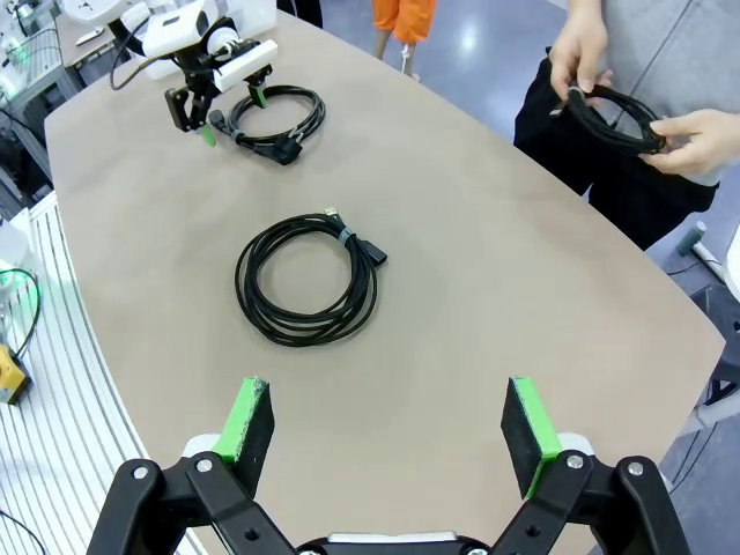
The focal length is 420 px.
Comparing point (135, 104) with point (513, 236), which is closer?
point (513, 236)

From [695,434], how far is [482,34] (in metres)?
2.525

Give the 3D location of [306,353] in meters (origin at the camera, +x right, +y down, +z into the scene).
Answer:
(-0.066, 0.067, 0.414)

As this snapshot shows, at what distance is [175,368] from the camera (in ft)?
1.345

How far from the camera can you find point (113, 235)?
0.505m

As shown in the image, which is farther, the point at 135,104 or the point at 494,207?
the point at 135,104

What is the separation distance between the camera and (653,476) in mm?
79

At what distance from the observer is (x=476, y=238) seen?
47.1 cm

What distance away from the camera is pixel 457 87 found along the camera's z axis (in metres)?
2.015

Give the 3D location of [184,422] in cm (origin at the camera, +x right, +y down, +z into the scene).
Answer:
(-19.3, 13.9, 38.2)

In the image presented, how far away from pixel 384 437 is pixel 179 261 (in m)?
0.320

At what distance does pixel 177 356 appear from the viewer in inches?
16.41

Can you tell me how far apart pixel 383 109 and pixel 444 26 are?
233.5 centimetres

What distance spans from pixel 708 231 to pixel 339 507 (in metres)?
2.064

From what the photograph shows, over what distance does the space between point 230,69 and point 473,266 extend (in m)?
0.344

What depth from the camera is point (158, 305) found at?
44.8 centimetres

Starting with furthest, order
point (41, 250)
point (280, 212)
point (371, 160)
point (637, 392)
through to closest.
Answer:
point (41, 250) → point (371, 160) → point (280, 212) → point (637, 392)

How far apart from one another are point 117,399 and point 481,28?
284.8 cm

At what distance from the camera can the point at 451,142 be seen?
550 mm

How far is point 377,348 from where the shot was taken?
0.414 m

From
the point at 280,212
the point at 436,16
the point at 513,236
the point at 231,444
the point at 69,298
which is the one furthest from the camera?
the point at 436,16

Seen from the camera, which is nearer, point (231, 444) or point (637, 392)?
point (231, 444)

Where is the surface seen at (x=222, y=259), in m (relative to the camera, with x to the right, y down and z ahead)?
(-0.179, -0.033, 0.474)
